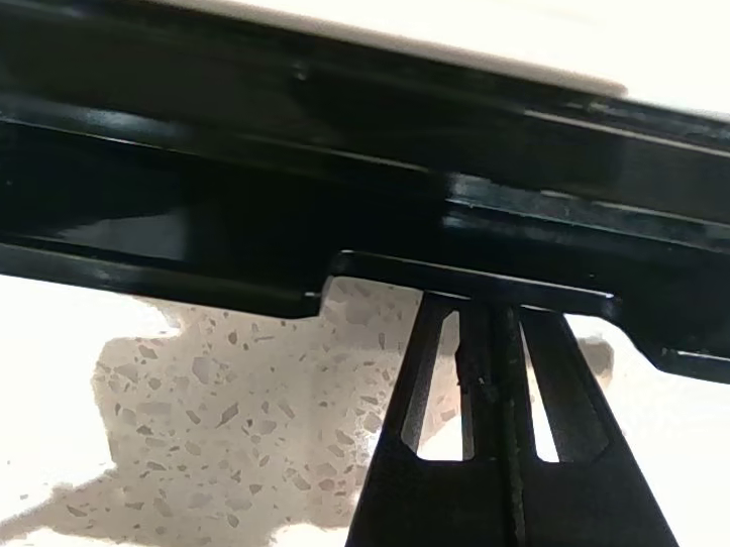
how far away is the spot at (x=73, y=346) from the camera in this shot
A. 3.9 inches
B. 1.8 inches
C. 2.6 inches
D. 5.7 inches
D. 5.7 inches
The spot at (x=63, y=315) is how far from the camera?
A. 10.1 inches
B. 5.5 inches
B. 5.5 inches
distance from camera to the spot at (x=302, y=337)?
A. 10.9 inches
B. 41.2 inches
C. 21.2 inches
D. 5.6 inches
D. 5.6 inches
